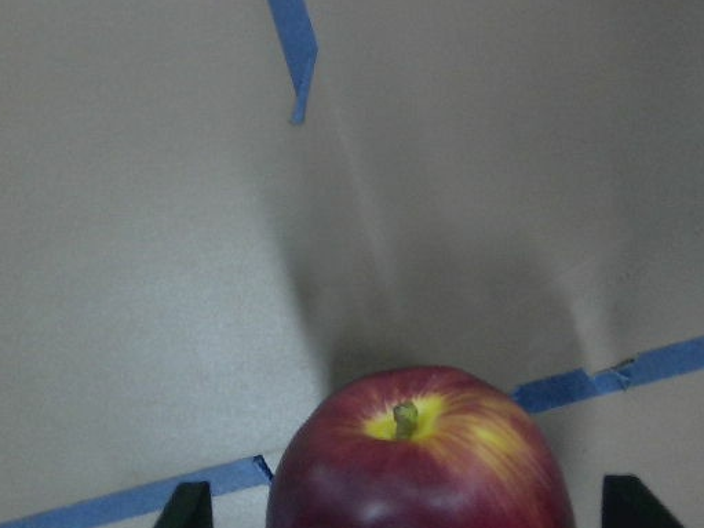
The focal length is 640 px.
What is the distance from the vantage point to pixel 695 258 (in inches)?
7.23

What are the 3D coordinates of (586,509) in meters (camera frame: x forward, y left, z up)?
(0.198, -0.073, -0.076)

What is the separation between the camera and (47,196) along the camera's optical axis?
19.6cm

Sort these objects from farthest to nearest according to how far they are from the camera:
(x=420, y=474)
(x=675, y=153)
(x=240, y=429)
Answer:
(x=240, y=429)
(x=675, y=153)
(x=420, y=474)

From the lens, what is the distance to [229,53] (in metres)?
0.185

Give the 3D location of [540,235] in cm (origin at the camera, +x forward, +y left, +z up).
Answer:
(18.6, -5.5, 0.8)

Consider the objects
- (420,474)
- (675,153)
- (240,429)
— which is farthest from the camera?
(240,429)

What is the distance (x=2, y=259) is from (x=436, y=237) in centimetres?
13.5

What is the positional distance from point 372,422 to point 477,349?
5.1cm

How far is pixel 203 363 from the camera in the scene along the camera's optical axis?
0.200 m

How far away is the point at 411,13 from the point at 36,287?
14.0 cm

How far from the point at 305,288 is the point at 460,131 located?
6.5 centimetres

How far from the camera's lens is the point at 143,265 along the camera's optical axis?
0.646ft

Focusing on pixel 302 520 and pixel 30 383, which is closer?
pixel 302 520

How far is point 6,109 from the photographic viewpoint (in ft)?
0.632

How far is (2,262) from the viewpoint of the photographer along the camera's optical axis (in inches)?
7.89

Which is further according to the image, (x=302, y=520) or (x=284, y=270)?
(x=284, y=270)

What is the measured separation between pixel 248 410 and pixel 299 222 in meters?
0.062

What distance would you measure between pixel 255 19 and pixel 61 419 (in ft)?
0.456

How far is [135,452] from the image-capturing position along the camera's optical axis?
207 mm

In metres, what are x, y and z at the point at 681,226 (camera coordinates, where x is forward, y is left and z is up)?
(0.182, -0.094, 0.011)

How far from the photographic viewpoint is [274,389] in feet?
0.656

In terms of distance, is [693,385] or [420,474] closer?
[420,474]
